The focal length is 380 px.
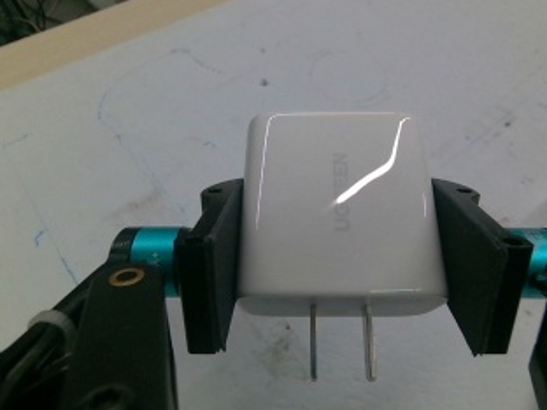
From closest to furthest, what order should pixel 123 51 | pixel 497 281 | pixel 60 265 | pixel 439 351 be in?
pixel 497 281 → pixel 439 351 → pixel 60 265 → pixel 123 51

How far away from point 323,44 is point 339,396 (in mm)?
218

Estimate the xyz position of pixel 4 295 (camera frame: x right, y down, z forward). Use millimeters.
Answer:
(-115, 39, 172)

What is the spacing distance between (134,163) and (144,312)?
6.29 inches

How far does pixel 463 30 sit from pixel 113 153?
251 millimetres

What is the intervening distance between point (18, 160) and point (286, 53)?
17.0cm

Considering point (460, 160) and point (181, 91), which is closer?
point (460, 160)

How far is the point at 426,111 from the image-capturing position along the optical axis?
223mm

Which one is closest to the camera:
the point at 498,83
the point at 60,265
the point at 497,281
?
the point at 497,281

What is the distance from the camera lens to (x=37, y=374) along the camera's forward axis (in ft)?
0.209

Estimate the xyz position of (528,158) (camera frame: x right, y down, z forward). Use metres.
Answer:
(0.143, -0.026, 0.202)

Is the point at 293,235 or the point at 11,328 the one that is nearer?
the point at 293,235

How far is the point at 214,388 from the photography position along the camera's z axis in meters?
0.148

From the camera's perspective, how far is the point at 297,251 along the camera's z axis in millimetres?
90

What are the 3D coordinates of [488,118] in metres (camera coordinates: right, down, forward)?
(0.129, -0.052, 0.219)

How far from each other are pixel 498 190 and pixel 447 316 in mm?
78

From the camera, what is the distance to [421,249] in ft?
0.287

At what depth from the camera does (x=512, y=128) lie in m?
0.214

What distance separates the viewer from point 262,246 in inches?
3.61

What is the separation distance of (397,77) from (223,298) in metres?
0.208

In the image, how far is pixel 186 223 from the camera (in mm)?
187

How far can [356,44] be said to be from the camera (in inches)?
10.19

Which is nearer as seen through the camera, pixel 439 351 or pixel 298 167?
pixel 298 167
